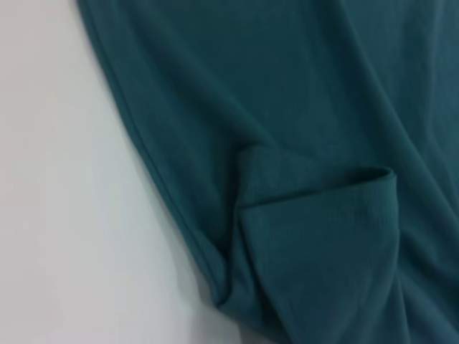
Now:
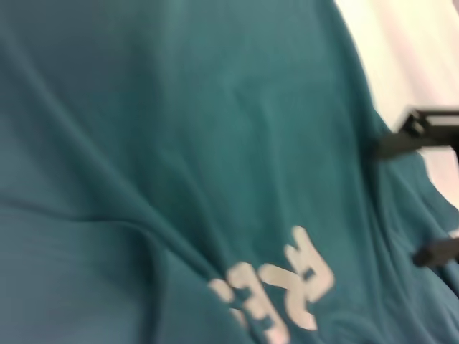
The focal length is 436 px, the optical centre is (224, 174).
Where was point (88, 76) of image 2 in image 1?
[375, 52]
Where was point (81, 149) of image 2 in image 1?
[380, 111]
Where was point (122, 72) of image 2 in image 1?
[399, 55]
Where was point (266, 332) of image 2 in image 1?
out of view
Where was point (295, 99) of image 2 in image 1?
out of view
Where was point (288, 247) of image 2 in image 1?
out of view
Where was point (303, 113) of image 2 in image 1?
out of view
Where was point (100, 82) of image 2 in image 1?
[383, 59]
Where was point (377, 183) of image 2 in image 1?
out of view
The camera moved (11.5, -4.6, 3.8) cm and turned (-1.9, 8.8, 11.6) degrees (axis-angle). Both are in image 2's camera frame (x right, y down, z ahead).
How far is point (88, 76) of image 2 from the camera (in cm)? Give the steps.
Same point in image 1: (375, 52)
Lens distortion: small
Without the rotation = (375, 52) rotated by (1.9, -8.8, -11.6) degrees = (277, 20)
Shift in x = 277 - 88 = 189 px
Pixels from centre = 277 - 224 = 53 px
Depth = (focal length * move right - pixels from centre * move ahead) / shift = (436 * 11.5 - 53 * 3.8) / 189 = (5014 - 201.4) / 189 = 4812.6 / 189 = 25.5 cm
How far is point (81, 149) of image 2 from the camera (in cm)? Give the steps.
Same point in image 1: (380, 111)
Lens distortion: small
Without the rotation = (380, 111) rotated by (1.9, -8.8, -11.6) degrees = (293, 76)
Shift in x = 293 - 81 = 212 px
Pixels from centre = 293 - 224 = 69 px
Depth = (focal length * move right - pixels from centre * move ahead) / shift = (436 * 11.5 - 69 * 3.8) / 212 = (5014 - 262.2) / 212 = 4751.8 / 212 = 22.4 cm
